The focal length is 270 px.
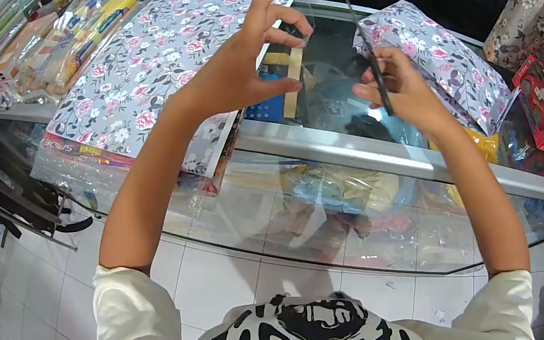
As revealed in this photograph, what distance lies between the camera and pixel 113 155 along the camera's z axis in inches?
12.11

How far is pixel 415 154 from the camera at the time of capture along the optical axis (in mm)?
323

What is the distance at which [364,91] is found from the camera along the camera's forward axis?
0.918ft

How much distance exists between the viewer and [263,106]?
0.42m

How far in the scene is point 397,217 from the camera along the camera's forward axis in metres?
0.72

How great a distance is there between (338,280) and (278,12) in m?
1.27

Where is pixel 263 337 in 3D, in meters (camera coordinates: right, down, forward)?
(-0.012, 0.164, 0.231)

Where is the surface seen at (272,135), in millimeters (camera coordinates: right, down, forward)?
(0, -44, 343)

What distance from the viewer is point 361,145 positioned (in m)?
0.33

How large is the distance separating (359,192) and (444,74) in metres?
0.25

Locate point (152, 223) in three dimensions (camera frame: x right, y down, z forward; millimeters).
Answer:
(-125, 55, 260)

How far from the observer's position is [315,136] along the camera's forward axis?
1.104ft

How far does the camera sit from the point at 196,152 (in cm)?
29.7

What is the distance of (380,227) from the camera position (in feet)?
2.25
